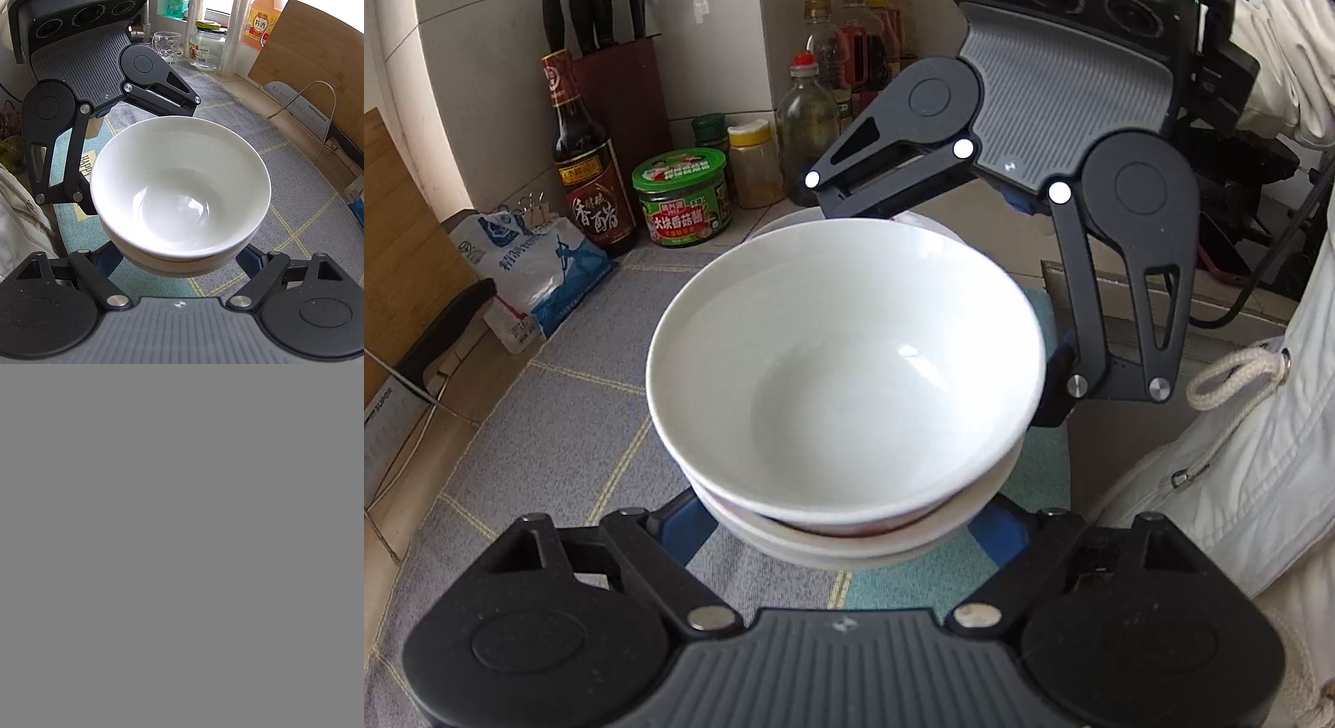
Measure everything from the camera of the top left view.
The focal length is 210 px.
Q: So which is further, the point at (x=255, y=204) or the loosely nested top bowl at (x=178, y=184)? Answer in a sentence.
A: Checking the point at (x=255, y=204) against the loosely nested top bowl at (x=178, y=184), the farther from the camera turns out to be the loosely nested top bowl at (x=178, y=184).
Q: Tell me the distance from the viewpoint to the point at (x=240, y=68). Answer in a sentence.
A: In this image, the depth of the point at (x=240, y=68) is roughly 543 mm.
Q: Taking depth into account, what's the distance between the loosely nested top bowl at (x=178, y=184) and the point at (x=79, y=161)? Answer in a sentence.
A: The distance of the loosely nested top bowl at (x=178, y=184) from the point at (x=79, y=161) is about 74 mm.
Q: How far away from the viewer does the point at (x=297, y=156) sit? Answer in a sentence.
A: The point at (x=297, y=156) sits 360 mm from the camera.
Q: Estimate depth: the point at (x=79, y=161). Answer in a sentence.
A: The point at (x=79, y=161) sits 133 mm from the camera.
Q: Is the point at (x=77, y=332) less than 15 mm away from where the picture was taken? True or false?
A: False
